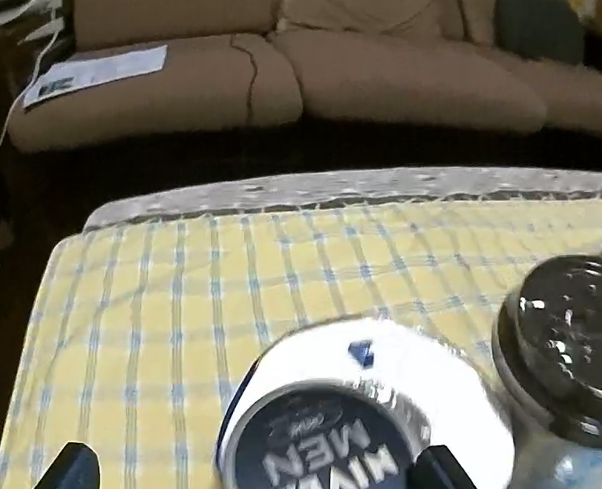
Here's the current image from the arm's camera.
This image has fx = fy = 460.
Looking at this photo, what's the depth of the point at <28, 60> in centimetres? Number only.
86.1
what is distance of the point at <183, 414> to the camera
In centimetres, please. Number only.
24.5
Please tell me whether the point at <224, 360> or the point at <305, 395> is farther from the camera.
point at <224, 360>
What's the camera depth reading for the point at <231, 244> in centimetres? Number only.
38.1
